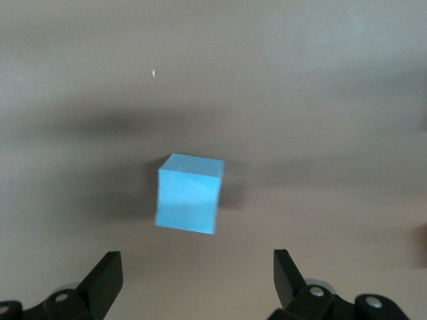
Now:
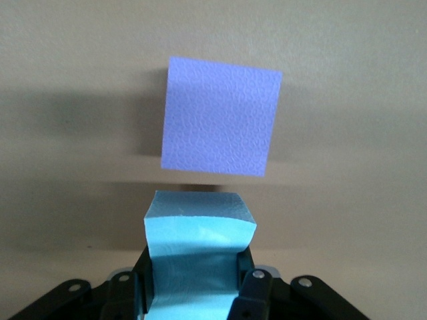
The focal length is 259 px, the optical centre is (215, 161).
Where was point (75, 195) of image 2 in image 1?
[386, 166]
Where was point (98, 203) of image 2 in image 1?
[403, 168]
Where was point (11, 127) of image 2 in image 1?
[350, 126]
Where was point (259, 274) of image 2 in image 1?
on the gripper
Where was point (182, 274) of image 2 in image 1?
out of view
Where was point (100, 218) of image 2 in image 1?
[403, 179]
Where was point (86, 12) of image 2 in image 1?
[409, 38]
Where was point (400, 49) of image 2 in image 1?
out of view
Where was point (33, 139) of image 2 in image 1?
[363, 132]
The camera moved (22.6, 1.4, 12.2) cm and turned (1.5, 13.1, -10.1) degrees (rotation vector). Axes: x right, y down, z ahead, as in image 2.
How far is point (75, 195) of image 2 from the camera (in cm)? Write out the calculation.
Same point in image 1: (386, 166)
Lens distortion: small
Without the rotation = (386, 166) rotated by (-1.5, -13.1, 10.1) degrees = (308, 194)
Shift in x = 308 - 75 = 233 px
Pixels from centre = 308 - 215 = 93 px
Depth = (focal length × move right - pixels from centre × move ahead) / shift = (259 × 22.6 - 93 × 12.2) / 233 = (5853.4 - 1134.6) / 233 = 4718.8 / 233 = 20.3 cm
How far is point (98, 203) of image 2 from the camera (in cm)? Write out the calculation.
Same point in image 1: (403, 168)
Lens distortion: small
Without the rotation = (403, 168) rotated by (-1.5, -13.1, 10.1) degrees = (321, 198)
Shift in x = 321 - 98 = 223 px
Pixels from centre = 321 - 215 = 106 px
Depth = (focal length × move right - pixels from centre × move ahead) / shift = (259 × 22.6 - 106 × 12.2) / 223 = (5853.4 - 1293.2) / 223 = 4560.2 / 223 = 20.4 cm
